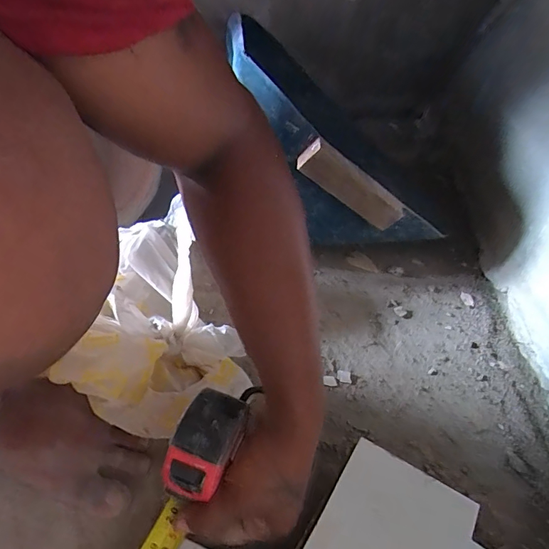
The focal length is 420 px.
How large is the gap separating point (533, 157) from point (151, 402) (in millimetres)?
534

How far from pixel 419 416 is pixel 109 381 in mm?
317

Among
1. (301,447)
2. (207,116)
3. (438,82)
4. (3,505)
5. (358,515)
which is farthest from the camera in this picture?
(438,82)

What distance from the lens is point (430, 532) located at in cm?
30.7

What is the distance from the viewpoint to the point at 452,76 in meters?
0.781

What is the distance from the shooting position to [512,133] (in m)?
0.566

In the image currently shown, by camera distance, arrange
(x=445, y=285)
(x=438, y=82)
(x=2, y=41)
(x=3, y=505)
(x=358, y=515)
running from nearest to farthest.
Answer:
(x=2, y=41) < (x=358, y=515) < (x=3, y=505) < (x=445, y=285) < (x=438, y=82)

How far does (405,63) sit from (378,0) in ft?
0.668

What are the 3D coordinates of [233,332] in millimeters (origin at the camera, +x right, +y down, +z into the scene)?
(-46, 65, 475)

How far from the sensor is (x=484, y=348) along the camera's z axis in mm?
516

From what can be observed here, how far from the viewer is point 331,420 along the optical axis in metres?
0.437

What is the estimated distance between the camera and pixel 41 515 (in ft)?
1.178

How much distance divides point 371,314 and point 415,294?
75 millimetres

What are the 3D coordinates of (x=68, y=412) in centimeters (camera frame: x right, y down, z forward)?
(-19.2, 12.9, 39.2)

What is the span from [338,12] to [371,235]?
355 mm

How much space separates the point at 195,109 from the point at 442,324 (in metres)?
0.451

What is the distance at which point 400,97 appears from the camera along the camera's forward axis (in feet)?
2.816

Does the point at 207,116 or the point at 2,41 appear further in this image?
the point at 207,116

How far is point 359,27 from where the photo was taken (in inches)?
26.34

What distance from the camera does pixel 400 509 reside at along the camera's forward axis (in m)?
0.316

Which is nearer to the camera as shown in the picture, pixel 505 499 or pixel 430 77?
pixel 505 499

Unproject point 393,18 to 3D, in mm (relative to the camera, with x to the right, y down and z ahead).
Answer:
(190, -408, 671)

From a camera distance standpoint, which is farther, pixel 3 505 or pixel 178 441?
pixel 3 505
